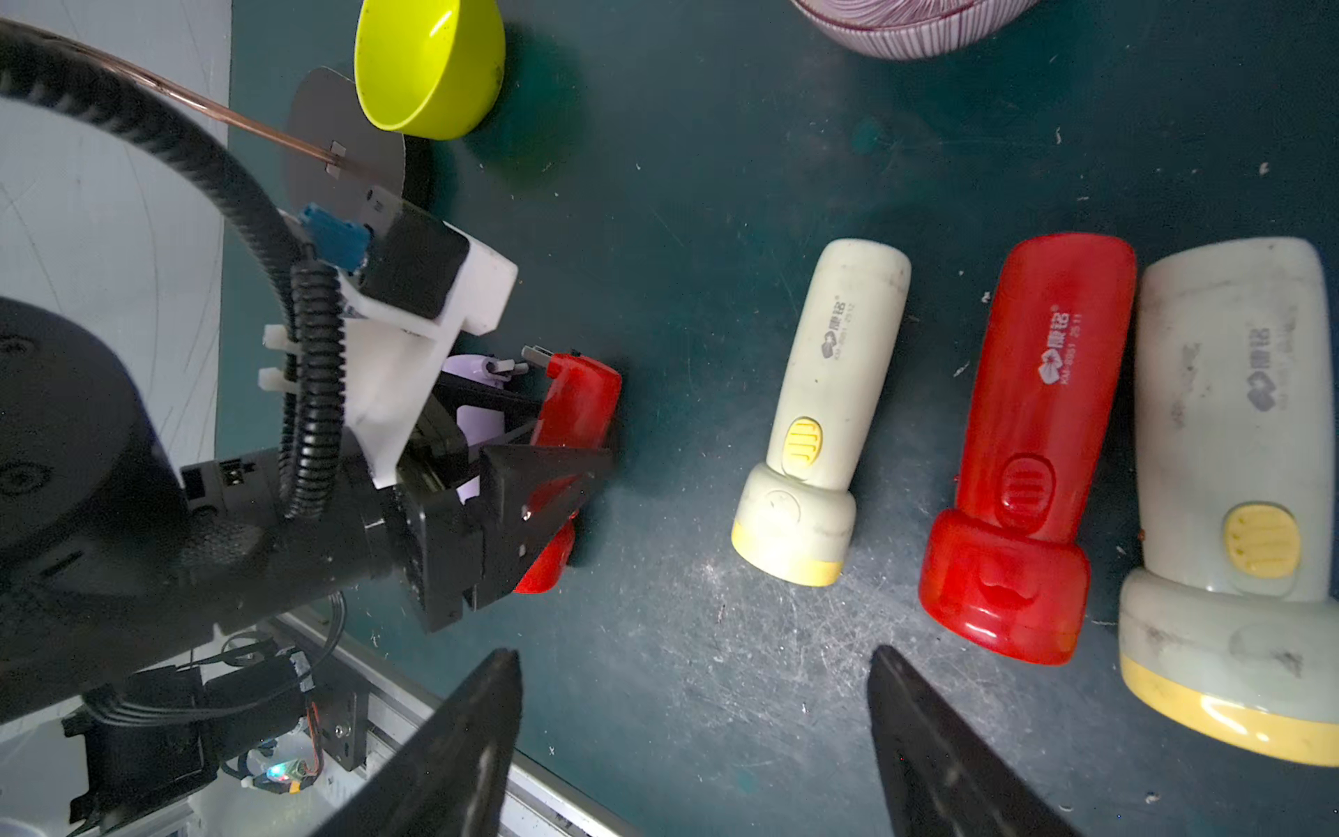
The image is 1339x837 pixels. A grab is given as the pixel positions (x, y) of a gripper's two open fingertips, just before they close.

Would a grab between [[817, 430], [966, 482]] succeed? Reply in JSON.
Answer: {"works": false, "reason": "finger_hits_object"}

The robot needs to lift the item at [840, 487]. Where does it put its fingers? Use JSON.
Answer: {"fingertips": [[772, 393], [905, 432]]}

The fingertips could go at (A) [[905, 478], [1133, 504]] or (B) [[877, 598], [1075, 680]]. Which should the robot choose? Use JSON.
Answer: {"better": "A", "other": "off_balance"}

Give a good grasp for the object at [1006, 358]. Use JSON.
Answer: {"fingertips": [[932, 419], [1128, 459]]}

